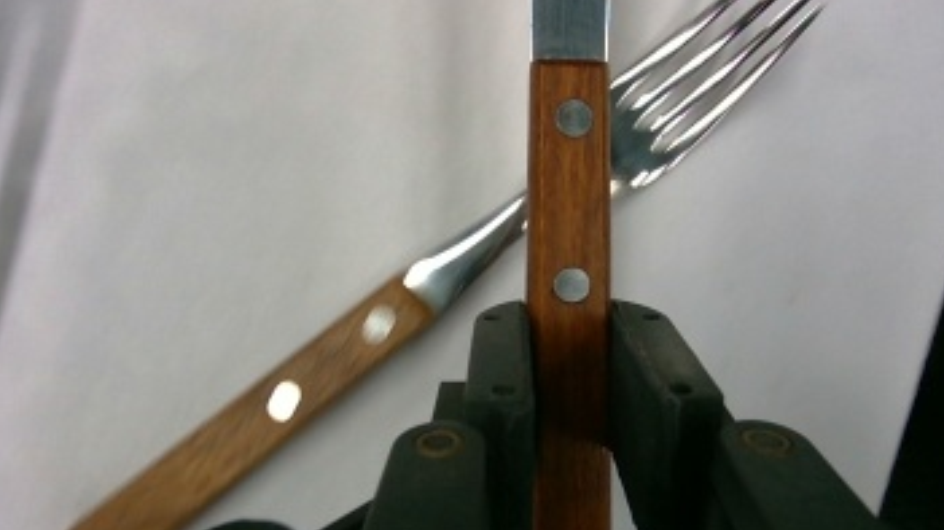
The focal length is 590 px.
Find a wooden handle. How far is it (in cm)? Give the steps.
Position in the image: (141, 517)
Endpoints: (230, 404), (269, 453)
Size in the image = √((269 − 230)² + (453 − 404)²) = 63 px
True size ≈ 1.5 cm
Distance = focal length × true size ÷ size in the image = 590 × 1.5 ÷ 63 = 14.0 cm
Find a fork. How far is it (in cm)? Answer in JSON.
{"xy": [671, 100], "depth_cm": 13.8}
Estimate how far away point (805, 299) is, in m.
0.138
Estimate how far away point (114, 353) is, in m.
0.137
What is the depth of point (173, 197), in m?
0.137
